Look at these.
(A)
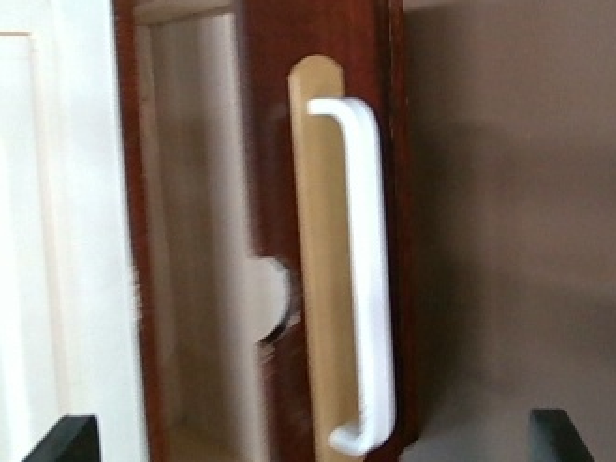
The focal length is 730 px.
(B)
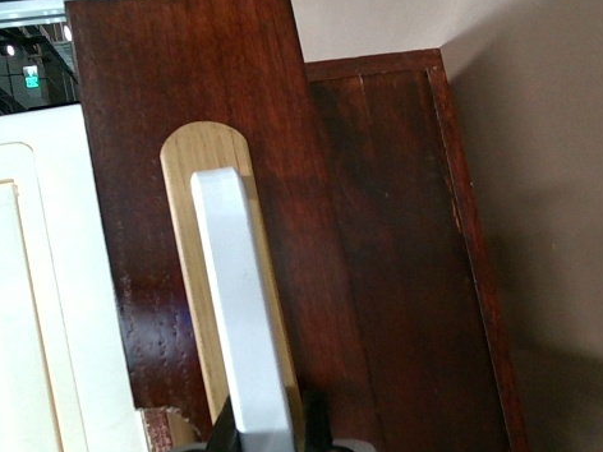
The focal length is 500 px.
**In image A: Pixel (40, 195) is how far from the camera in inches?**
Approximately 15.0 inches.

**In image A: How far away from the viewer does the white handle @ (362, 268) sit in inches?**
Approximately 13.4 inches.

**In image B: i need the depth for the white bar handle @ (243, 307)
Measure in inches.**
Approximately 5.5 inches.

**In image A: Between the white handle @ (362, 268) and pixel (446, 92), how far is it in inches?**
Approximately 7.1 inches.

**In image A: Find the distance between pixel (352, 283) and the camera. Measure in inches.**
Approximately 14.3 inches.

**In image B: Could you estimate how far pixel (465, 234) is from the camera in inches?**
Approximately 11.3 inches.

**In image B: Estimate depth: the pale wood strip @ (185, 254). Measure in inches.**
Approximately 6.3 inches.

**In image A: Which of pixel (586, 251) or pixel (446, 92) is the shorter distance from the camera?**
Pixel (586, 251).

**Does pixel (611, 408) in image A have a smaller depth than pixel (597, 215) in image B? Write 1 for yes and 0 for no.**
0

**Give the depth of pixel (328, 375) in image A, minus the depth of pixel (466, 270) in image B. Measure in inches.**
3.1 inches.

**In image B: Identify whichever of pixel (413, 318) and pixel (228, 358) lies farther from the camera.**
Pixel (413, 318).

